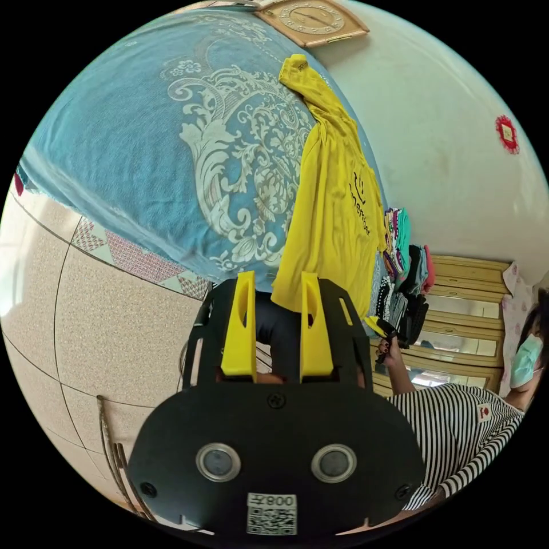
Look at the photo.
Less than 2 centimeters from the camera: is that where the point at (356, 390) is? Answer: no
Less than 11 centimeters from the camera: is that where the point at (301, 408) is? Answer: yes
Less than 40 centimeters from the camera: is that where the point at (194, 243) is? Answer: yes
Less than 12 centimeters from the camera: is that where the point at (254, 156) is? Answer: no
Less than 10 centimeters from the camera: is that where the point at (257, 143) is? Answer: no
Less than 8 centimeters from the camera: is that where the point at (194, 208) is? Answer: no
